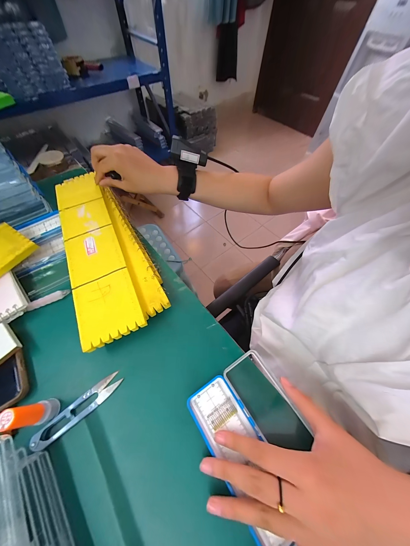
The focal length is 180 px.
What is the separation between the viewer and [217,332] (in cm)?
27.0

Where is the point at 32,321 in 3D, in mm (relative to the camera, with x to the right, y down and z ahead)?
(-258, 73, 275)

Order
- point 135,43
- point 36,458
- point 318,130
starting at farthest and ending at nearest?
1. point 318,130
2. point 135,43
3. point 36,458

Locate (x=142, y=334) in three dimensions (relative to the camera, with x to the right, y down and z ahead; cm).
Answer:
(-9.0, 8.9, 26.6)

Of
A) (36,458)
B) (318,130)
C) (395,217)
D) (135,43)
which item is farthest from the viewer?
(318,130)

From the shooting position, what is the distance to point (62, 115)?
133.1 cm

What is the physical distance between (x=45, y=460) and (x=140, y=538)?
123mm

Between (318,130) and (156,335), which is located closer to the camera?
(156,335)

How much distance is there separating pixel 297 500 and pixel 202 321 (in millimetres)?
190

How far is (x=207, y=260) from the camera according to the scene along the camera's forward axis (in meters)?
1.173

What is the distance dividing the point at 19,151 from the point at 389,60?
1.891 m

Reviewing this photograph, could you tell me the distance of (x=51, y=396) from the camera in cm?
23.3

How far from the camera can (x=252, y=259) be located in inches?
45.82

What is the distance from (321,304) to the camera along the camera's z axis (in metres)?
0.216

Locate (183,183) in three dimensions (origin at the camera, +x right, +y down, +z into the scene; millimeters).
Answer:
(-41, -173, 354)

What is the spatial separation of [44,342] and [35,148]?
1687mm

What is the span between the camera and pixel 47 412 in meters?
0.210

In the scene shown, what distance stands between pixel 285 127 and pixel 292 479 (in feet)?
7.369

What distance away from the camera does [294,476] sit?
16.8cm

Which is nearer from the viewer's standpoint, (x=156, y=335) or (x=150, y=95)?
(x=156, y=335)

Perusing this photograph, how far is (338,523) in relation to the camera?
0.485ft

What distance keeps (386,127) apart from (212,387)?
31.5 cm
